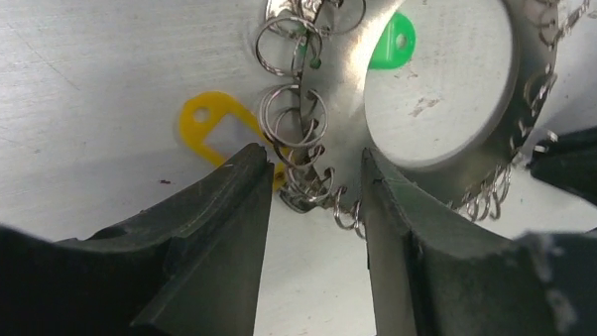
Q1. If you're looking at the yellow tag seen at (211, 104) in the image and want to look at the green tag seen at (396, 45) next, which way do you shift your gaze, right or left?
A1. Right.

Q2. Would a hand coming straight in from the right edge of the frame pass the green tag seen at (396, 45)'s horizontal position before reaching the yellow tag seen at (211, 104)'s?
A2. Yes.

